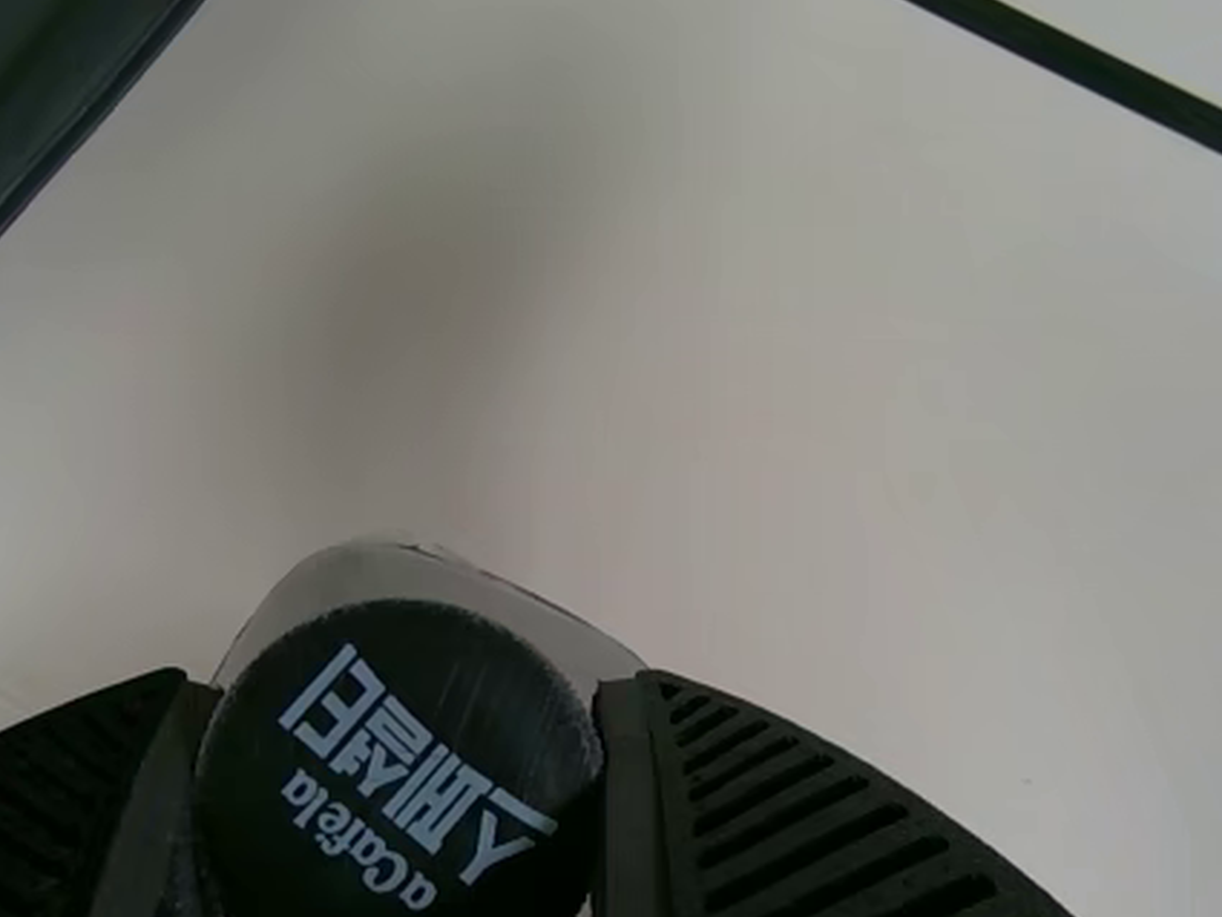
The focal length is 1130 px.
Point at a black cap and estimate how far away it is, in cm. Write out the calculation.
Position in the image: (403, 760)
Endpoints: (202, 806), (596, 806)
Apparent span = 596 - 202 = 394 px
Real span ≈ 3.8 cm
Distance = focal length · real span / apparent span = 1130 · 3.8 / 394 = 10.9 cm
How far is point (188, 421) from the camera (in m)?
0.321
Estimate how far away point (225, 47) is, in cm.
35.5
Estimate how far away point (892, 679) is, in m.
0.308
